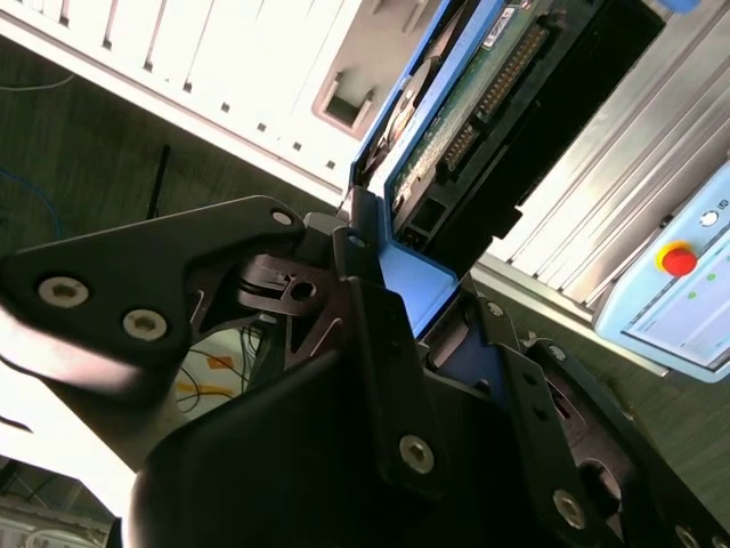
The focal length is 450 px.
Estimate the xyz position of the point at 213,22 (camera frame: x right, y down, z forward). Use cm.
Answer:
(-13.8, -22.9, 41.1)

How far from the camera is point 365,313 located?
8.9 cm

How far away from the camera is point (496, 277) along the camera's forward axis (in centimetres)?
54.6

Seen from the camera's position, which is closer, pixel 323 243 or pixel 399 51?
pixel 323 243

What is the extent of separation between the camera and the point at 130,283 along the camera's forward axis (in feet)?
0.24

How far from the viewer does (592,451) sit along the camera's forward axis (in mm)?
105

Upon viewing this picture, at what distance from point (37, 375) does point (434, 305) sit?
3.90 inches

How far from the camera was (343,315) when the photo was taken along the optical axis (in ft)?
0.30

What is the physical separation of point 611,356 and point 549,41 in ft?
5.97

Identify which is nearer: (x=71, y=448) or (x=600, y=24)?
(x=71, y=448)

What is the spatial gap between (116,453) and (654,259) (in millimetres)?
543

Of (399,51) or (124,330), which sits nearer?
(124,330)

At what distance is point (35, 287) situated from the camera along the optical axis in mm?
66

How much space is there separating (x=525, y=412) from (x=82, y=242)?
8.7 cm

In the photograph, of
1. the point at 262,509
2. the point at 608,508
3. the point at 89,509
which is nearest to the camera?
the point at 262,509

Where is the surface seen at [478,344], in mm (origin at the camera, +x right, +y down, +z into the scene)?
(29, 19, 116)

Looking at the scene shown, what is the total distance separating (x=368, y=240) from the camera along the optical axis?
0.12 m

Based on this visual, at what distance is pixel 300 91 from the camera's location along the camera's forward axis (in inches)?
17.37

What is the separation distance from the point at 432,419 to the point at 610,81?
0.291ft

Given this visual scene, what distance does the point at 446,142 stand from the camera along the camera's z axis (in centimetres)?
12.5

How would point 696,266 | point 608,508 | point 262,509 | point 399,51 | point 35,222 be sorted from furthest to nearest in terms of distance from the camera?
point 35,222 → point 696,266 → point 399,51 → point 608,508 → point 262,509

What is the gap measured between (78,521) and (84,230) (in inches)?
36.22

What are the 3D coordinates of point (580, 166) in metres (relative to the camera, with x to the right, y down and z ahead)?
(0.227, -0.111, 0.471)
